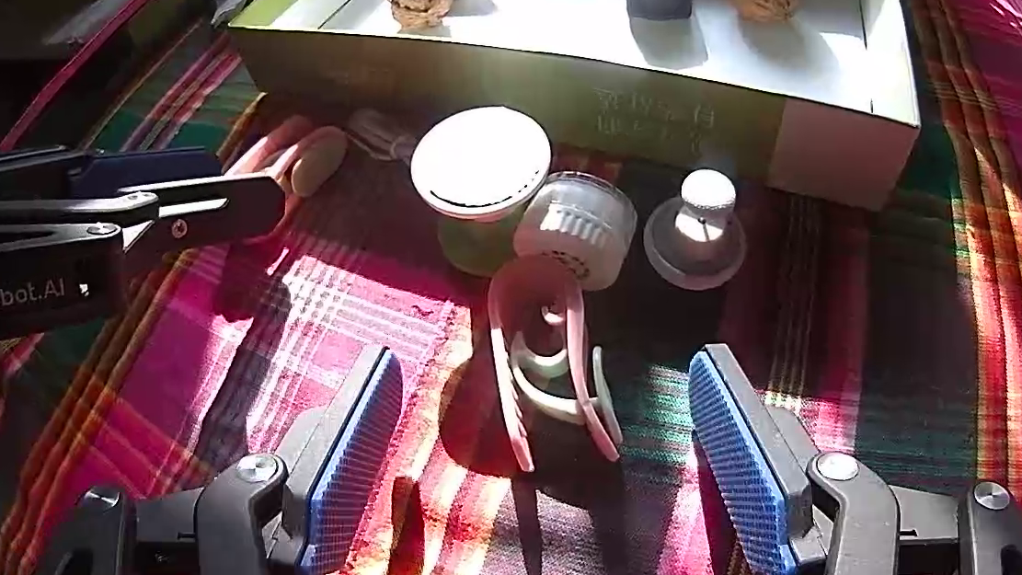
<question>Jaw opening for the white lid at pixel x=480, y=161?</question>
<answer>34 mm</answer>
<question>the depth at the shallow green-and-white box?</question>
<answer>127 mm</answer>
